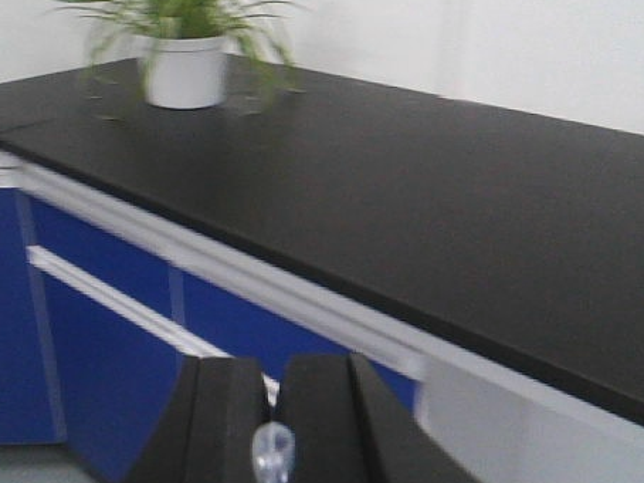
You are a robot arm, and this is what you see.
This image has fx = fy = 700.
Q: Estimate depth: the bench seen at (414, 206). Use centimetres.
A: 89.0
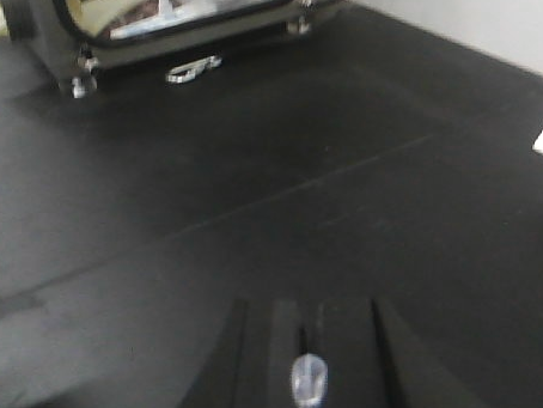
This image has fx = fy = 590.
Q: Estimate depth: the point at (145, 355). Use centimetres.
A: 45.8
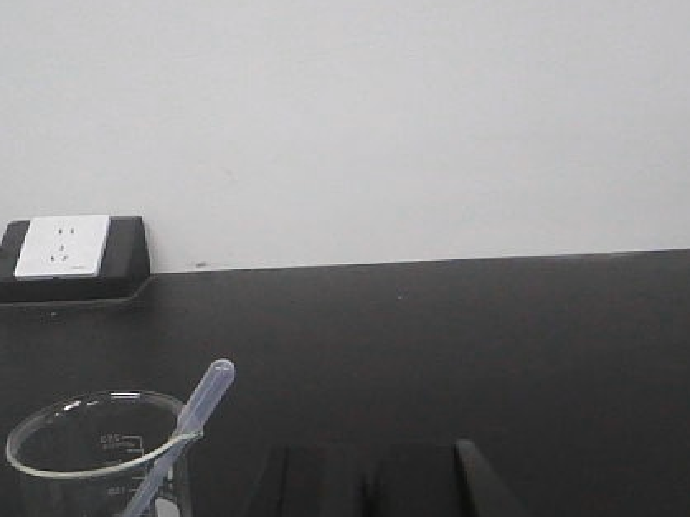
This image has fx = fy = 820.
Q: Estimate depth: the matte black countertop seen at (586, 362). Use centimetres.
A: 61.3
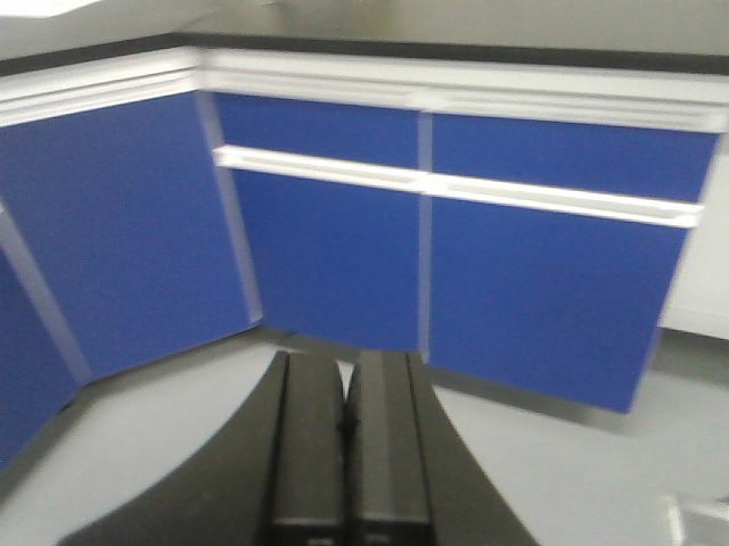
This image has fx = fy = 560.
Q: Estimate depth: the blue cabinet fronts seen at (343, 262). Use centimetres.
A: 107.5
